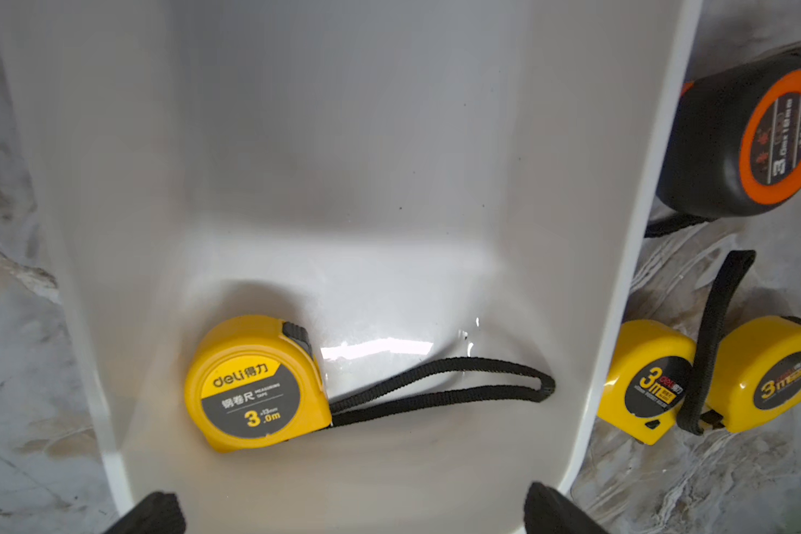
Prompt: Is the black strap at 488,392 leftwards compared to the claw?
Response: No

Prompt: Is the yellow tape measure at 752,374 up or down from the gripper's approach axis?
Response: Down

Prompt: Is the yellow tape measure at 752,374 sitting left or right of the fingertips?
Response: Right

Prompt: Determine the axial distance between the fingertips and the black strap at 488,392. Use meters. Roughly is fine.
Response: 0.07 meters

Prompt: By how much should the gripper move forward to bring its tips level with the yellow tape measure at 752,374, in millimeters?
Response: 91 millimeters

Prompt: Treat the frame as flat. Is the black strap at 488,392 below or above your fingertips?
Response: Above

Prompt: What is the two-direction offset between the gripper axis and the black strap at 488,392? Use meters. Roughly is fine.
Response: 0.06 meters right, then 0.02 meters down

